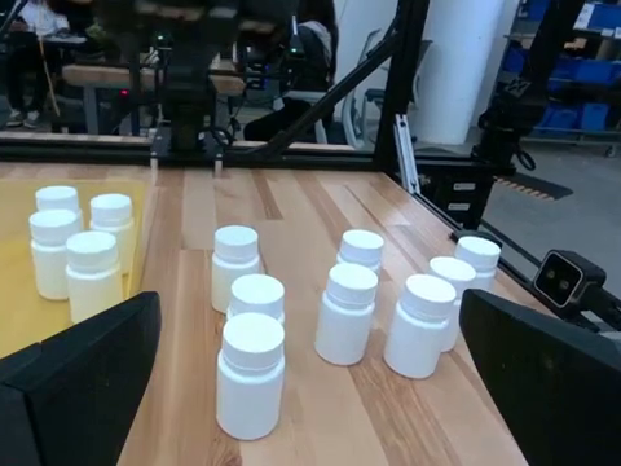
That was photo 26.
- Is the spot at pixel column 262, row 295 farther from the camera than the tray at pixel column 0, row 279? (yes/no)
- no
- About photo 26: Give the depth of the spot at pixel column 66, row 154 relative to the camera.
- Somewhere near 0.676 m.
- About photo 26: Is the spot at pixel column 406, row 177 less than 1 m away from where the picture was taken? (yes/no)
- yes
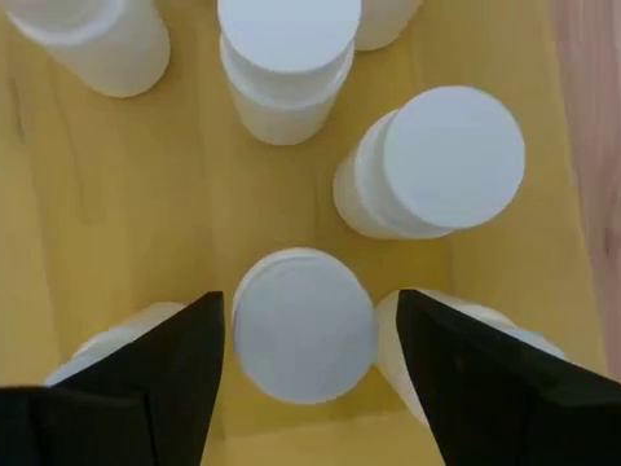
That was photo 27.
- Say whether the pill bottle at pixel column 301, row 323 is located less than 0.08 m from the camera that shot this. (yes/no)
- no
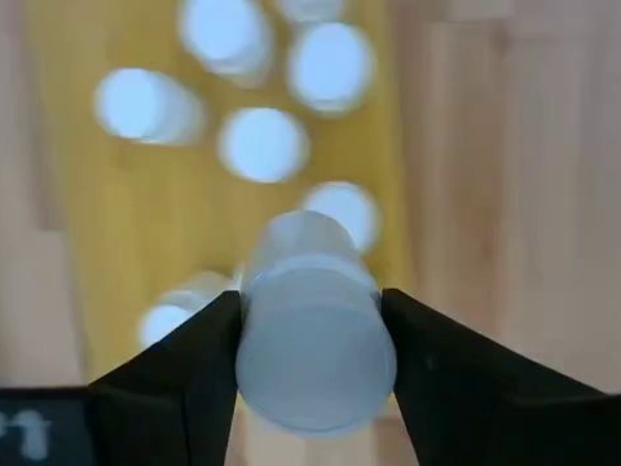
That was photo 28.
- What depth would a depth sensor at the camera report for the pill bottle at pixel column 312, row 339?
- The camera is 0.088 m from the pill bottle at pixel column 312, row 339.
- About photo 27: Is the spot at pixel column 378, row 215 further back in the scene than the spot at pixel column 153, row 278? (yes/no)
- no
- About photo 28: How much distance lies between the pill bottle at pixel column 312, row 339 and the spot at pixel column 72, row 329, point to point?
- The distance is about 0.295 m.
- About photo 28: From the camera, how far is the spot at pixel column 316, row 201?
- Approximately 0.208 m.
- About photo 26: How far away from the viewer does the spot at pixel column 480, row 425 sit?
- 0.291 m or so.
